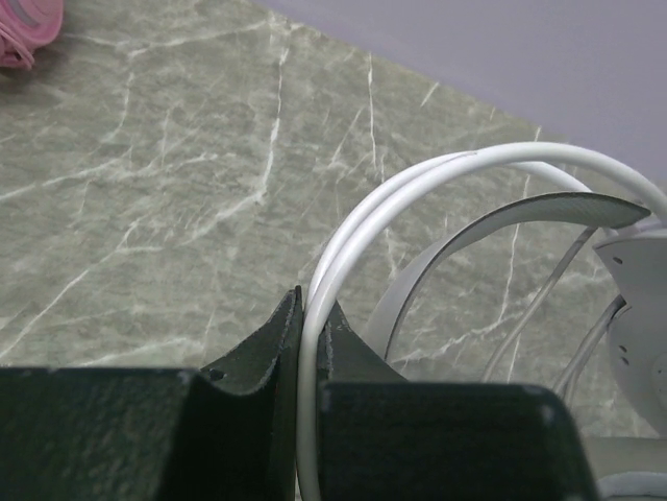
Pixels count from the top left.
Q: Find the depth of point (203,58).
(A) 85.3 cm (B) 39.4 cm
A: (B) 39.4 cm
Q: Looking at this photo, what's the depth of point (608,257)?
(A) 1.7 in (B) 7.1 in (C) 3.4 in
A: (B) 7.1 in
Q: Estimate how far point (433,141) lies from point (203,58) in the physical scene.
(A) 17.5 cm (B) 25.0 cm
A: (B) 25.0 cm
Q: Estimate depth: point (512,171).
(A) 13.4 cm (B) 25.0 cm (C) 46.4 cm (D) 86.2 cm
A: (C) 46.4 cm
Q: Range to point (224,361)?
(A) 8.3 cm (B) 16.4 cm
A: (A) 8.3 cm
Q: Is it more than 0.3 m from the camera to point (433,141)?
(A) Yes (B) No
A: (A) Yes
